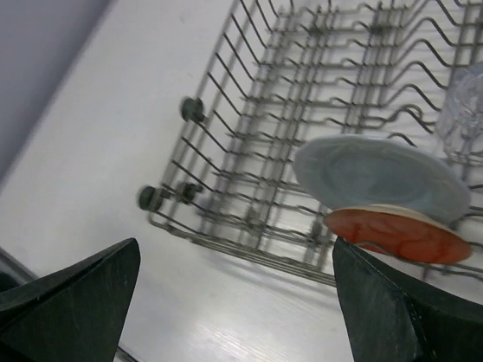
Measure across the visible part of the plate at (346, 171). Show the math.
Physical size ≈ 13.8 cm
Edge pixels: (294, 165), (467, 187)
Size in the image = √((467 - 294)² + (187 - 165)²) = 174 px
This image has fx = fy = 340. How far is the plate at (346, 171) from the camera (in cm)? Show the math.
Distance from the camera = focal length · physical size / size in the image = 340 · 13.8 / 174 = 27.0 cm
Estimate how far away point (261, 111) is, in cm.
47.0
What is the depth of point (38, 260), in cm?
56.7
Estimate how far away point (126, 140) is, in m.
0.58
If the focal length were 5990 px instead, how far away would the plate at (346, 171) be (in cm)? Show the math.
Distance from the camera = focal length · physical size / size in the image = 5990 · 13.8 / 174 = 475.1 cm
